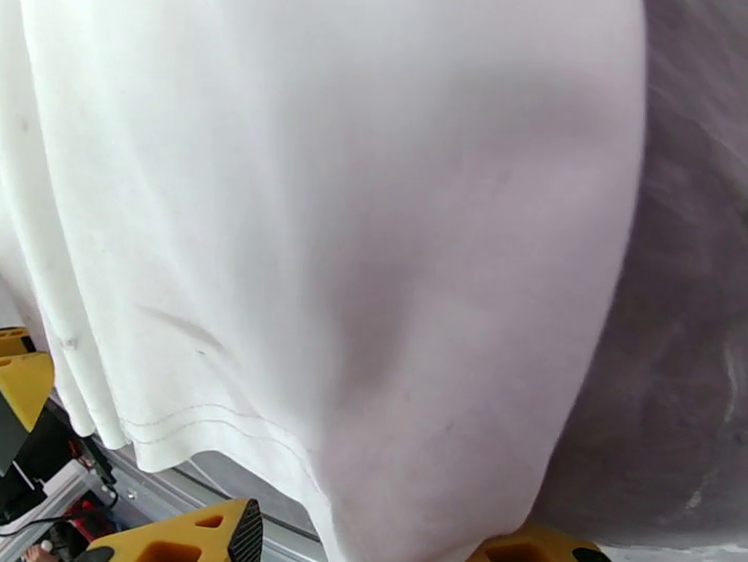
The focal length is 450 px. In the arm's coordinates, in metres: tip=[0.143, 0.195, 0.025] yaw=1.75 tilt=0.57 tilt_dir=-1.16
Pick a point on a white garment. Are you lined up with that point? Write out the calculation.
White garment: pixel (306, 223)
Going straight down, the gripper lands at: (351, 518)
Offset right in the picture: about -0.015 m
Offset up in the picture: about 0.062 m
Picture right, in the arm's axes = (cos(yaw), sin(yaw)) = (cos(1.75), sin(1.75)) = (-0.178, 0.984)
Picture up, in the arm's axes = (-sin(yaw), cos(yaw)) = (-0.984, -0.178)
Move = offset right * picture right + offset up * picture up = -0.015 * (-0.178, 0.984) + 0.062 * (-0.984, -0.178) = (-0.058, -0.026) m
Target = tip + move = (0.143, 0.195) + (-0.058, -0.026) = (0.085, 0.169) m
Distance to move = sqrt((-0.058)^2 + (-0.026)^2) = 0.064 m
Lined up (within 0.02 m)? 0.064 >= 0.02, so no
